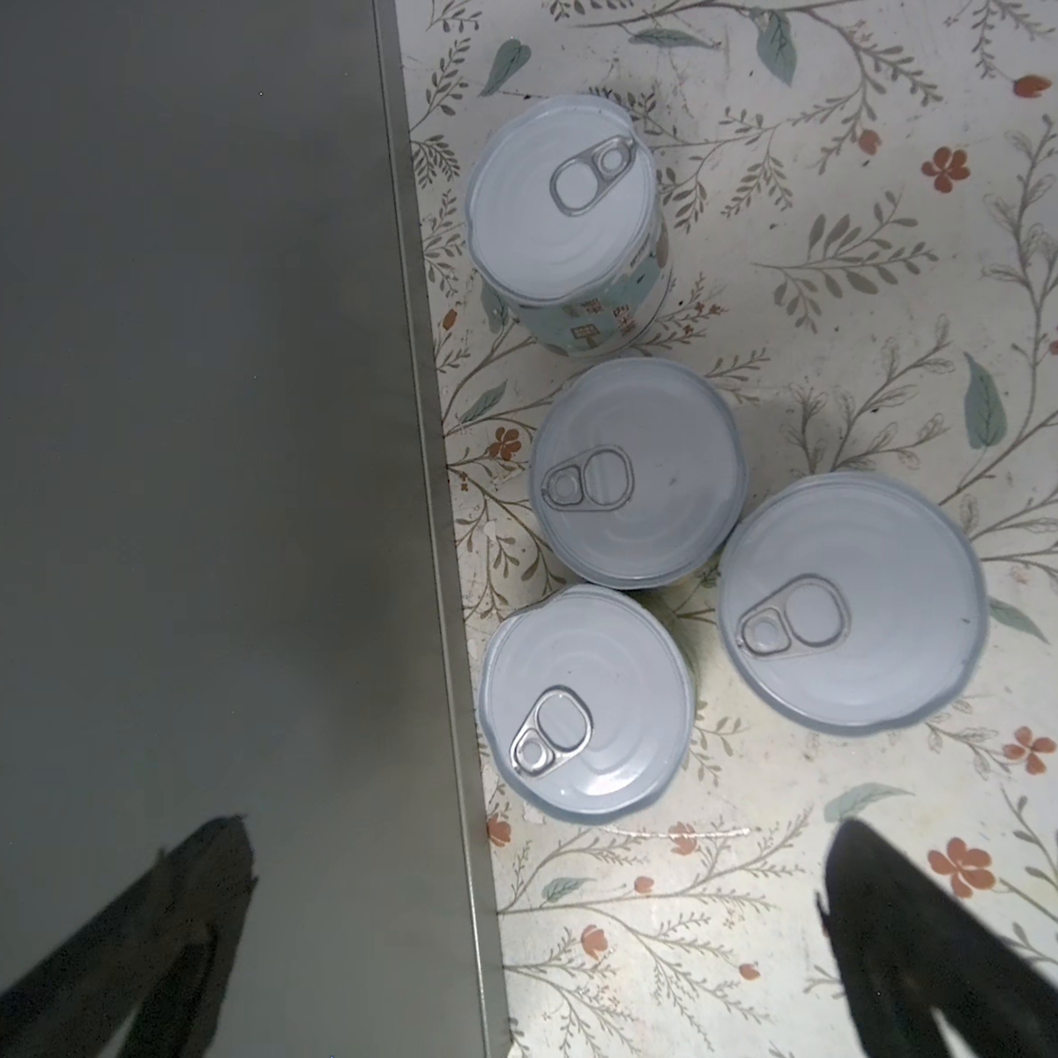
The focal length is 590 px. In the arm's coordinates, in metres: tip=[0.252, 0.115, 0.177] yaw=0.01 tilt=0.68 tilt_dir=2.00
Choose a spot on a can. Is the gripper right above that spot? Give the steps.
Can: at (564, 207)
Where the gripper would land: (634, 726)
Offset right in the picture ≈ -0.019 m
Offset up in the picture ≈ 0.175 m
Picture right, in the arm's axes = (cos(yaw), sin(yaw)) = (cos(0.01), sin(0.01)) = (1.000, 0.010)
Picture up, in the arm's axes = (-sin(yaw), cos(yaw)) = (-0.010, 1.000)
Move = offset right × picture right + offset up × picture up = -0.019 × (1.000, 0.010) + 0.175 × (-0.010, 1.000) = (-0.021, 0.175) m
Goal = tip + move = (0.252, 0.115) + (-0.021, 0.175) = (0.231, 0.290) m
Distance to move = √((-0.021)² + 0.175²) = 0.176 m
Lined up (within 0.02 m)? 0.176 ≥ 0.02, so no
